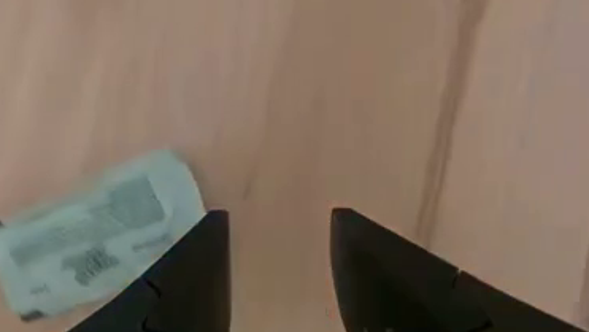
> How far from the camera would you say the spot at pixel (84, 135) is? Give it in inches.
5.3 in
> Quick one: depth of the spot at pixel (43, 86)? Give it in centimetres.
13.4 cm
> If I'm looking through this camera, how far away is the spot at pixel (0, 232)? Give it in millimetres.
131 mm
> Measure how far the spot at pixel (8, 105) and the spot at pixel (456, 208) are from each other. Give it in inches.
5.0 in
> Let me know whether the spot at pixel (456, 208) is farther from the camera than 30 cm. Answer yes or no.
no
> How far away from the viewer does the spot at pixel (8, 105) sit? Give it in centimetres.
13.3 cm
